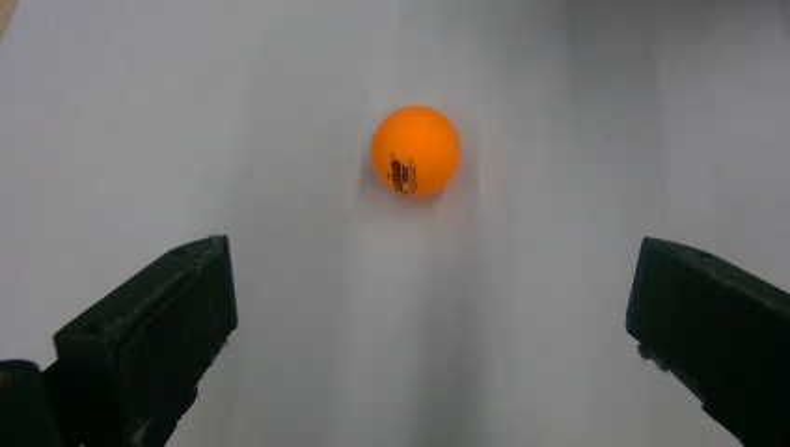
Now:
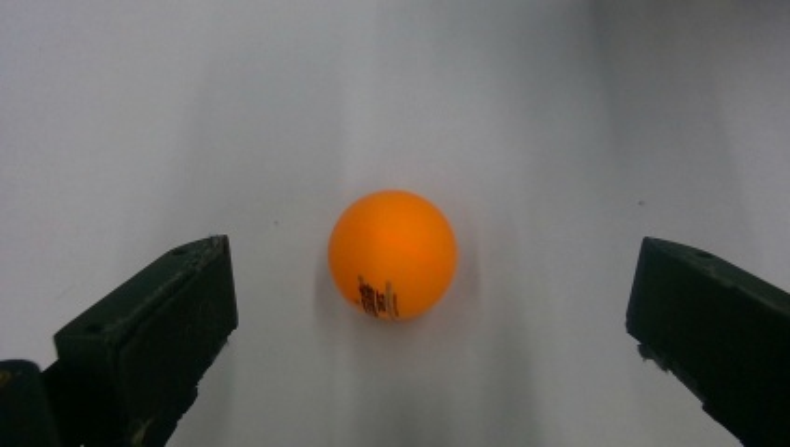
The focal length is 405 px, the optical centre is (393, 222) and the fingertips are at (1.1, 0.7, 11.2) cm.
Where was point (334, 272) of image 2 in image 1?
[374, 157]
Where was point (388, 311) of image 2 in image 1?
[409, 182]
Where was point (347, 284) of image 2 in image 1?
[382, 162]
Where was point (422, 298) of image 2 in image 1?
[434, 177]
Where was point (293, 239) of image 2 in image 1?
[344, 149]
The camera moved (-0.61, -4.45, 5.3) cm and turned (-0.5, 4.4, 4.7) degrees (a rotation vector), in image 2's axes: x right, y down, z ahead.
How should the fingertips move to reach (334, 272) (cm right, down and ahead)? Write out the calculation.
Same point in image 1: (374, 157)
Lens distortion: small
Without the rotation = (374, 157) rotated by (0.5, -4.4, -4.7) degrees = (337, 156)
Disparity in y = 156 - 272 = -116 px
Pixels from centre = 156 - 222 = -66 px
Depth = (focal length * move down - pixels from centre * move ahead) / disparity = (405 * (-4.45) - (-66) * 5.3) / (-116) = (-1802.25 - (-349.8)) / (-116) = -1452.45 / (-116) = 12.5 cm
Right of the camera = (x - centre x) * depth / focal length = (334 - 393) * 12.5 / 405 = -1.8 cm
Down from the camera = (y - centre y) * depth / focal length = (272 - 222) * 12.5 / 405 = 1.5 cm
Offset = (right, down, depth) - fingertips = (-1.8, 1.5, 12.5) - (1.1, 0.7, 11.2) = (-2.9, 0.8, 1.3) cm
Between the fingers? maybe
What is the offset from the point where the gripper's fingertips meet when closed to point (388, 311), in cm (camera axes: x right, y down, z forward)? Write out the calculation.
Same point in image 1: (409, 182)
Lens distortion: small
Without the rotation = (409, 182) rotated by (0.5, -4.4, -4.7) degrees = (374, 179)
Disparity in y = 179 - 311 = -132 px
Pixels from centre = 179 - 222 = -43 px
Depth = (focal length * move down - pixels from centre * move ahead) / disparity = (405 * (-4.45) - (-43) * 5.3) / (-132) = (-1802.25 - (-227.9)) / (-132) = -1574.35 / (-132) = 11.9 cm
Right of the camera = (x - centre x) * depth / focal length = (388 - 393) * 11.9 / 405 = -0.1 cm
Down from the camera = (y - centre y) * depth / focal length = (311 - 222) * 11.9 / 405 = 2.6 cm
Offset = (right, down, depth) - fingertips = (-0.1, 2.6, 11.9) - (1.1, 0.7, 11.2) = (-1.2, 1.9, 0.7) cm
Between the fingers? no
